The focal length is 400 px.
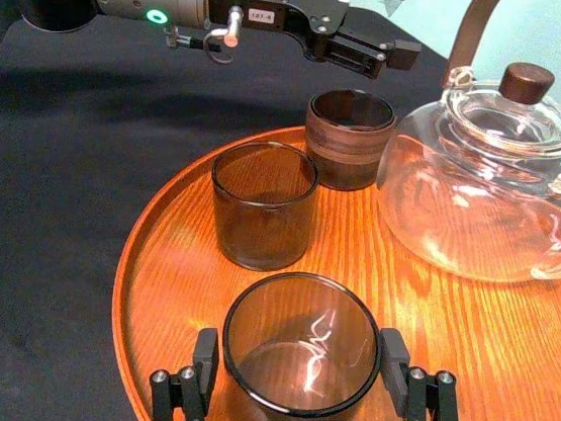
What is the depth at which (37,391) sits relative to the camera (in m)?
0.200

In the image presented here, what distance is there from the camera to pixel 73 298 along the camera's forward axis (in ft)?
0.795

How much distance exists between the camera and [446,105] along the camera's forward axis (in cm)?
25.7

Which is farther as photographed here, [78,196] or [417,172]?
[78,196]

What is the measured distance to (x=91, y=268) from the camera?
0.260 metres

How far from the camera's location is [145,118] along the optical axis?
1.334 ft

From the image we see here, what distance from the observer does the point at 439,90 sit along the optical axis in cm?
49.4

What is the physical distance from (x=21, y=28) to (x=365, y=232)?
59.8 centimetres

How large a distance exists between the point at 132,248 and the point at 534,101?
0.861 ft

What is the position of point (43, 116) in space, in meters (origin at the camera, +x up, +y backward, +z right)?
(0.094, -0.401, -0.237)

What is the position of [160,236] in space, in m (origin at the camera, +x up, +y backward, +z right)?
(-0.018, -0.281, -0.085)

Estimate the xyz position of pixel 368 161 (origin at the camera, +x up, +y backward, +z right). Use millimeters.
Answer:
(38, -309, 68)

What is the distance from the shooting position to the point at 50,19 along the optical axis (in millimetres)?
287

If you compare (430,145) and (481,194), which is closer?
(481,194)

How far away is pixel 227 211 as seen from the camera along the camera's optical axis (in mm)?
242

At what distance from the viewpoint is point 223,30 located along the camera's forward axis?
0.279m

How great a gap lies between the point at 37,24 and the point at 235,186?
186 millimetres

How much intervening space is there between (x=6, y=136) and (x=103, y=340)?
0.260 m

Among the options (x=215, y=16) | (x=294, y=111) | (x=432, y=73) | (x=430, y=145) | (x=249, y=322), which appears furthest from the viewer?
(x=432, y=73)

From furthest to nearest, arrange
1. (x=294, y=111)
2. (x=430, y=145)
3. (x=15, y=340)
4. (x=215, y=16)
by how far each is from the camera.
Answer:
(x=294, y=111) > (x=215, y=16) > (x=430, y=145) > (x=15, y=340)

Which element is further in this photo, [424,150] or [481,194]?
[424,150]

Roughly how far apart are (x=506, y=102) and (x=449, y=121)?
1.33 inches

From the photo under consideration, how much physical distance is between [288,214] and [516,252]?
0.138 m
